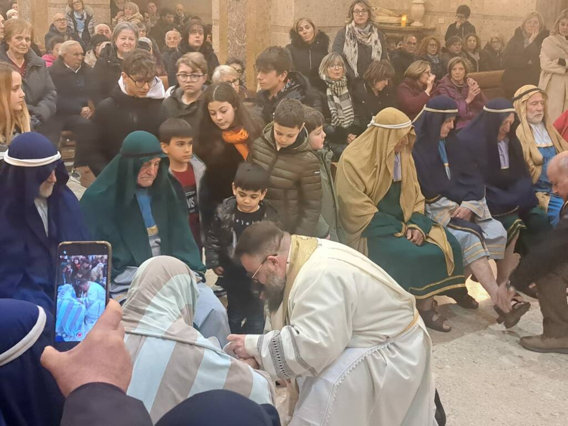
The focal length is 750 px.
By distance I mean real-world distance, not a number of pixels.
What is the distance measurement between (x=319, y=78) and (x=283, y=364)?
4824 mm

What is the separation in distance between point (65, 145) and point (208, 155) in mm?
3187

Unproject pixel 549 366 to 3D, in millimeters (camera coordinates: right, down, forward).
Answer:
(1818, 1048, 5148)

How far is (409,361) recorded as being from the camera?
133 inches

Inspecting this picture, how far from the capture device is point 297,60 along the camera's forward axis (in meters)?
8.20

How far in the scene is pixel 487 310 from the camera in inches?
237

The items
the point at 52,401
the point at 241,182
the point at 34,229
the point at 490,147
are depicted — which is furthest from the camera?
the point at 490,147

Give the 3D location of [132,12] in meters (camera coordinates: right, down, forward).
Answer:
(-2.47, -3.26, 12.26)

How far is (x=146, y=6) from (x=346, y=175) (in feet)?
46.4

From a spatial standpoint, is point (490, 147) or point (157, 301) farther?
point (490, 147)

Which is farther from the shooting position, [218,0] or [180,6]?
[180,6]

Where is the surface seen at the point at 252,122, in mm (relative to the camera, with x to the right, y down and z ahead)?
(-232, -672, 5582)

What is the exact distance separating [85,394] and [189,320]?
1.90 meters

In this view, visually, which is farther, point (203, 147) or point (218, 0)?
point (218, 0)

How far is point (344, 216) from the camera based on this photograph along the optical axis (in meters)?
5.63

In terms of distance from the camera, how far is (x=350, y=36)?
8.60 metres

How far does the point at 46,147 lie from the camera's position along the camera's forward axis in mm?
4070

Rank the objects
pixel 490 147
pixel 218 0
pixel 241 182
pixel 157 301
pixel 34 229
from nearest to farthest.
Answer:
pixel 157 301, pixel 34 229, pixel 241 182, pixel 490 147, pixel 218 0

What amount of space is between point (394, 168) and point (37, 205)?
271 cm

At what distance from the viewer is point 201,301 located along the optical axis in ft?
14.0

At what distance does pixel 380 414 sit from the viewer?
3.36 m

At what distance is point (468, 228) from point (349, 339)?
2848 mm

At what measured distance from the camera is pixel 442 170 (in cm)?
604
